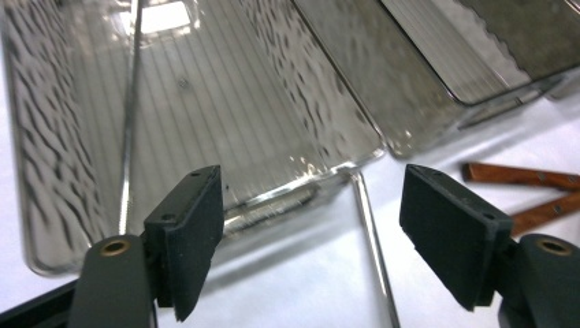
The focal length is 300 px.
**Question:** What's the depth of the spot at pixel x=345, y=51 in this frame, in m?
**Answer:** 0.243

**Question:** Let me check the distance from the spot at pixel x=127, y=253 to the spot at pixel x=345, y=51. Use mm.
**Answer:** 226

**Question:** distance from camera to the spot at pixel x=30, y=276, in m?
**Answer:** 0.166

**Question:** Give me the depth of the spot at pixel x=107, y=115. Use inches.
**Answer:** 8.4

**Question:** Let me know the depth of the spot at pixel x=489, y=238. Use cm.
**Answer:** 6.6

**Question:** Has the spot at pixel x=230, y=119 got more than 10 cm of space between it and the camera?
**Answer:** yes

